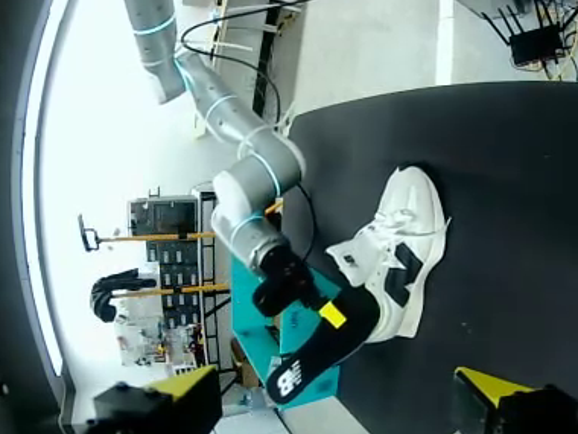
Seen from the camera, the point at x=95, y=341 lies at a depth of 3.09 m.
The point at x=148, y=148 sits 2.99 m from the camera.
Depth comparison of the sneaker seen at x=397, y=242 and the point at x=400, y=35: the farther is the point at x=400, y=35.
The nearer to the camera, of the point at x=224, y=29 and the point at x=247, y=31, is the point at x=224, y=29.
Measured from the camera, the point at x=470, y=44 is 1.10 m away.
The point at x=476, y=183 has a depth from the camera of 0.38 m.
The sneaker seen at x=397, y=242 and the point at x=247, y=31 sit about 3.61 m from each other.
